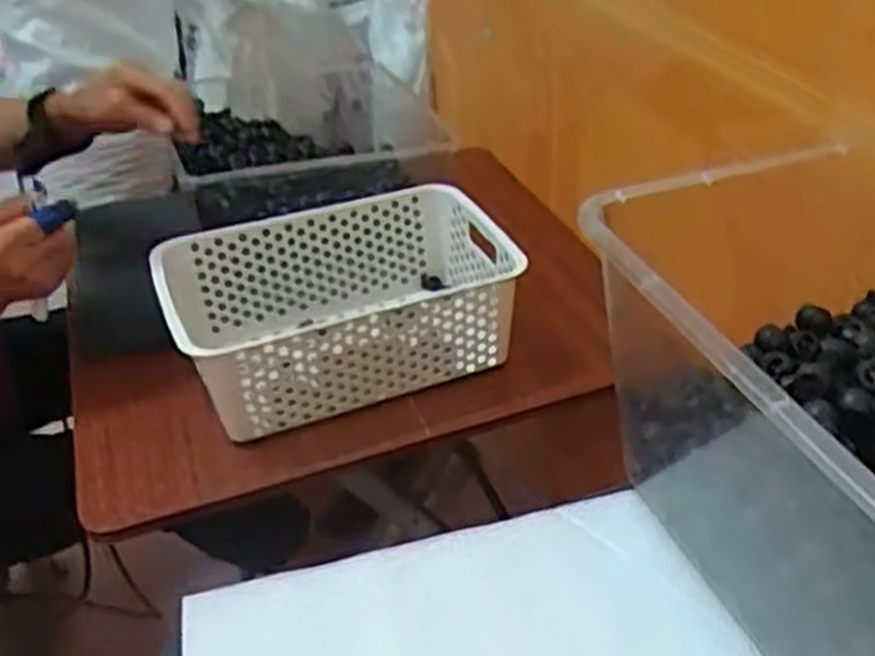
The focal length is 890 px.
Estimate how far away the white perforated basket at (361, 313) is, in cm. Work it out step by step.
Opposite edges: (181, 353), (523, 251)
Physical size ≈ 34.1 cm
Size in the image = sqrt((523 - 181)^2 + (353 - 251)^2) = 357 px
Distance = focal length * physical size / size in the image = 890 * 34.1 / 357 = 85.0 cm
